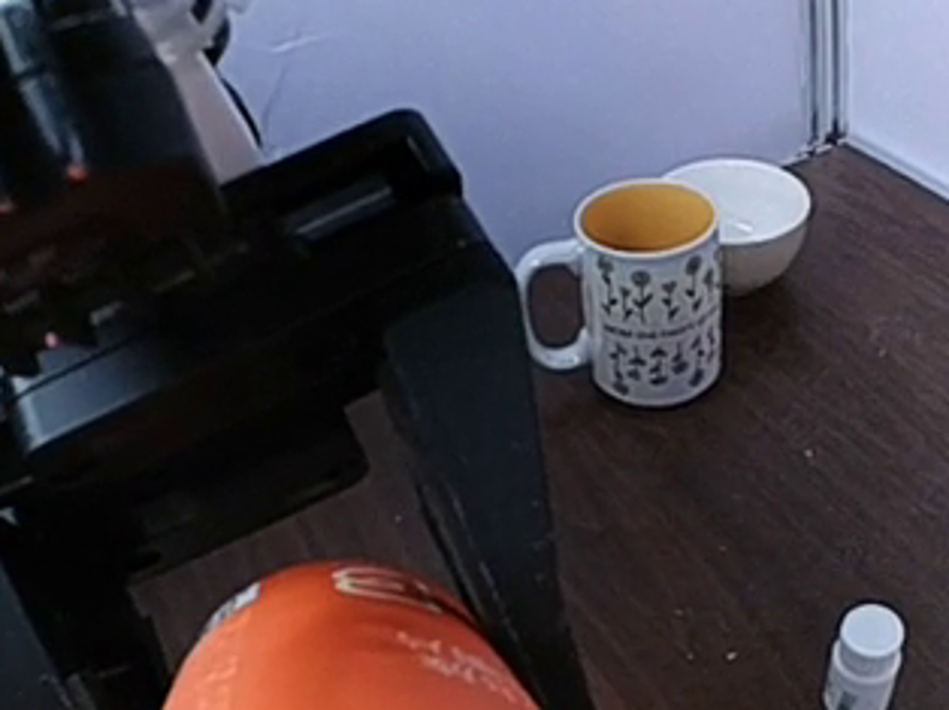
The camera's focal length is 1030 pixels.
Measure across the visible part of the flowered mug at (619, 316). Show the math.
Real size ≈ 13.3 cm
Edge pixels: (619, 185), (619, 400)
Size in the image = 400 − 185 = 215 px
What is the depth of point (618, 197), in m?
0.614
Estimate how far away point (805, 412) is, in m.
0.595
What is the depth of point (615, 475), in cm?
59.4
